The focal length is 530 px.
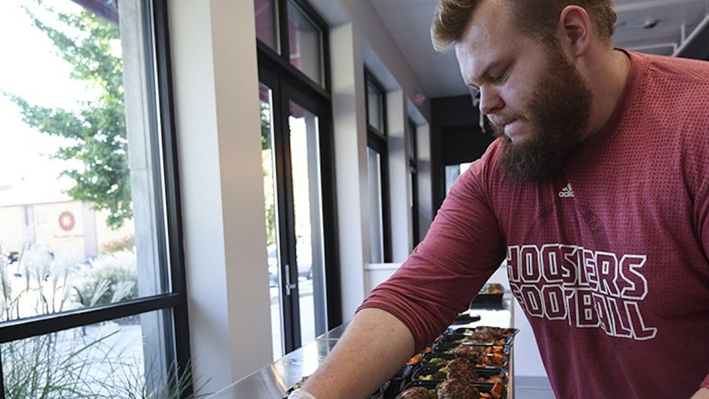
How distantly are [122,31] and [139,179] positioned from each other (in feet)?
1.83

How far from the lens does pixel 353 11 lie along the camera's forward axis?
3.87m

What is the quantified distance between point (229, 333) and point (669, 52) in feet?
18.6

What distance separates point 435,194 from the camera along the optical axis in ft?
25.6

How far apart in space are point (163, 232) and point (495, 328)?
52.1 inches

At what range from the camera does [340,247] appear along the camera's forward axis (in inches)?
157

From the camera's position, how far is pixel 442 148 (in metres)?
7.93

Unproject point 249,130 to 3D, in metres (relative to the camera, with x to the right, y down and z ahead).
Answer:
(-0.43, -0.29, 2.25)

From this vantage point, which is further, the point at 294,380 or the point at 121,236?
the point at 121,236

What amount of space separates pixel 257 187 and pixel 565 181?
5.26ft

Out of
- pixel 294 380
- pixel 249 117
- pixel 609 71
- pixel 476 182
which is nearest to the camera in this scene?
pixel 609 71

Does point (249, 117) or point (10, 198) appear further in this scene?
point (249, 117)

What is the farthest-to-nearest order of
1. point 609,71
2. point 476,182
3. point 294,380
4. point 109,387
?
point 109,387, point 294,380, point 476,182, point 609,71

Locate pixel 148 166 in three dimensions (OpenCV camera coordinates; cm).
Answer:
(-79, -13, 213)

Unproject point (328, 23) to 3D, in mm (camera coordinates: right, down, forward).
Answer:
(-176, -1256, 3856)

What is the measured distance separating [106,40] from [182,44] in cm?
26

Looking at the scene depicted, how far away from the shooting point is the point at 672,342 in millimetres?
745

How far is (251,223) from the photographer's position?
2.24 metres

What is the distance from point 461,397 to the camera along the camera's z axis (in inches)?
41.6

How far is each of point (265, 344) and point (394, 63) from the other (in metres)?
3.65

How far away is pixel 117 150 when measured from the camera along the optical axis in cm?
203

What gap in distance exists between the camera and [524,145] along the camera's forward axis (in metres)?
0.87

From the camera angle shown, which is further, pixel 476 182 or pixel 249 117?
pixel 249 117
